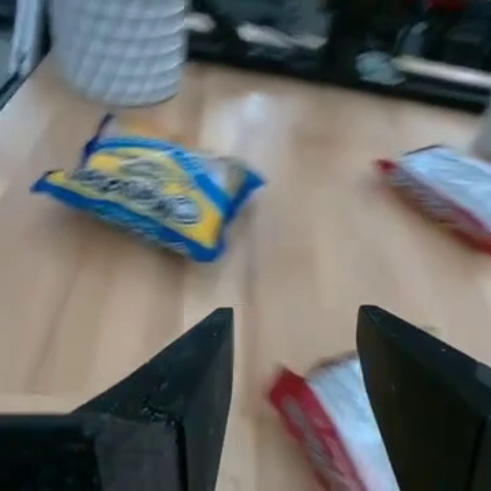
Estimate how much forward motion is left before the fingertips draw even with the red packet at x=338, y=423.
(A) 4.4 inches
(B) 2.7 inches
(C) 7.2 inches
(B)
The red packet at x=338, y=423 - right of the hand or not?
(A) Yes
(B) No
(A)
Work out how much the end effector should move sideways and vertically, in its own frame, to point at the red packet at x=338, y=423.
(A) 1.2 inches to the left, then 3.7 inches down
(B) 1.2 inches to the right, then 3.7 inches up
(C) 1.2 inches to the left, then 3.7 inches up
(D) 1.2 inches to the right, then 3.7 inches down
(D)
